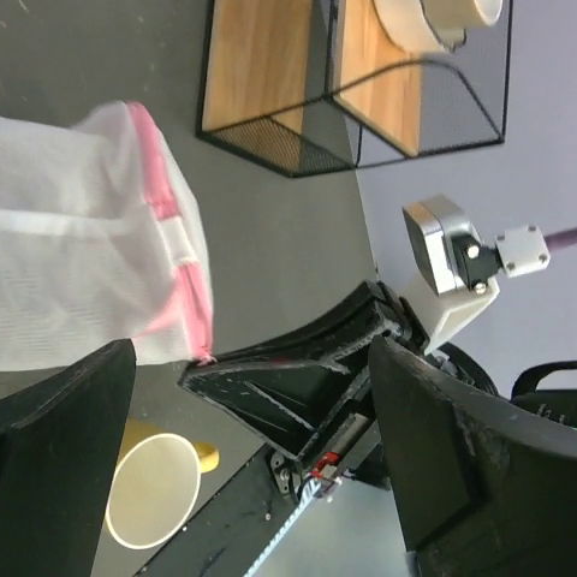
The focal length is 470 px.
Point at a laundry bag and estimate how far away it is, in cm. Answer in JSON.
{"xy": [39, 243], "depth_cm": 22.9}
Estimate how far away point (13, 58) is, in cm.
35.3
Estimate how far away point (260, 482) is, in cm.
56.3
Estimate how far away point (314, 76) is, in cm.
60.9
